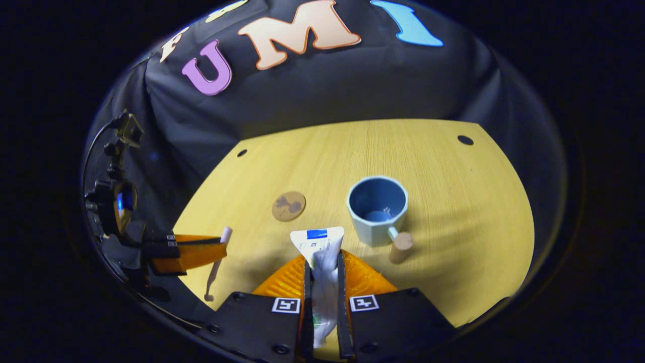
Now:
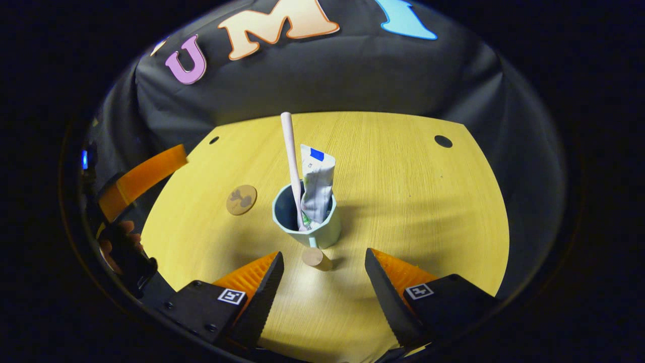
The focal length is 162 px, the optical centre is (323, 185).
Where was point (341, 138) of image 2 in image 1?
[377, 144]
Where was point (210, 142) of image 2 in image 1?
[238, 155]
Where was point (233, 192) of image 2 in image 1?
[278, 199]
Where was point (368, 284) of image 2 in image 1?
[431, 270]
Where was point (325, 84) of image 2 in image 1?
[353, 94]
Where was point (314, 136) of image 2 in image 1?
[350, 144]
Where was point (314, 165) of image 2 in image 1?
moved
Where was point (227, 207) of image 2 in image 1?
[273, 215]
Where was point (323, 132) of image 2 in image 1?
[358, 140]
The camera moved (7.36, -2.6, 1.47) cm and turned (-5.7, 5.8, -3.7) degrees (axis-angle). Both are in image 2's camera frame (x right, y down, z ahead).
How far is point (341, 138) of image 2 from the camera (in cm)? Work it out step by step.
Match in image 1: (377, 144)
Lens distortion: too large to triangulate
Depth ~ 42.6 cm
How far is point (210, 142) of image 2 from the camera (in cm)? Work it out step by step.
Match in image 1: (238, 155)
Lens distortion: too large to triangulate
Depth ~ 60.5 cm
